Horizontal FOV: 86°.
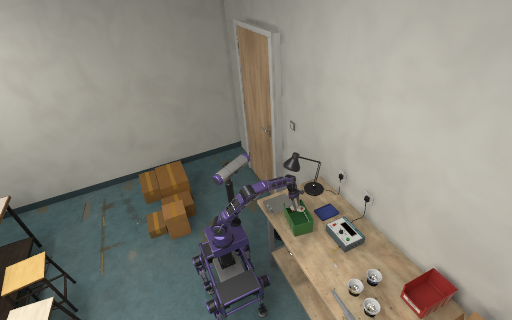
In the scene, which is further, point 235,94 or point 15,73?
point 235,94

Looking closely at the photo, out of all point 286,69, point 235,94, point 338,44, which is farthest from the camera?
point 235,94

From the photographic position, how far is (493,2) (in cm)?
101.8

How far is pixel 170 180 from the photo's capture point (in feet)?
11.70

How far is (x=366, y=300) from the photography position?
60.96 inches

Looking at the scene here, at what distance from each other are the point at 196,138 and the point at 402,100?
129.58 inches

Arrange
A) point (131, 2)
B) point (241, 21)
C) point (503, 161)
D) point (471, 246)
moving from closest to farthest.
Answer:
point (503, 161) < point (471, 246) < point (241, 21) < point (131, 2)

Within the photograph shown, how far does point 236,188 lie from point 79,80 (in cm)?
232.6

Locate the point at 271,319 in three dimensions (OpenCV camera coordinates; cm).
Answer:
(13.6, 139.7, 242.6)

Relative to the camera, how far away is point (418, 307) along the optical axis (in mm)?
1502

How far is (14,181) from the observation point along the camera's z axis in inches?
139.07

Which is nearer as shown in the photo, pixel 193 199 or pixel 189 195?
pixel 189 195

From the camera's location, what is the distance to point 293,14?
2192 mm

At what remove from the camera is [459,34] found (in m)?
1.15

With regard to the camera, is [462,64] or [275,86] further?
[275,86]

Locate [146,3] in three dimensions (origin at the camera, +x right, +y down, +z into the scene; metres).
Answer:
(-1.248, -1.783, 3.157)

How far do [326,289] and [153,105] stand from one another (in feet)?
10.39

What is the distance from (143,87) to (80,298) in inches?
97.59

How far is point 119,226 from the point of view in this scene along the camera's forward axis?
11.290 ft

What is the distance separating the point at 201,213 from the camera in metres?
3.52

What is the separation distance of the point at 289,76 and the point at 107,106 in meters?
2.42

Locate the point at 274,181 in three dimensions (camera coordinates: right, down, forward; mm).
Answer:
(122, 142, 1825)

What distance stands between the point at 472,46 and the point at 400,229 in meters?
1.15
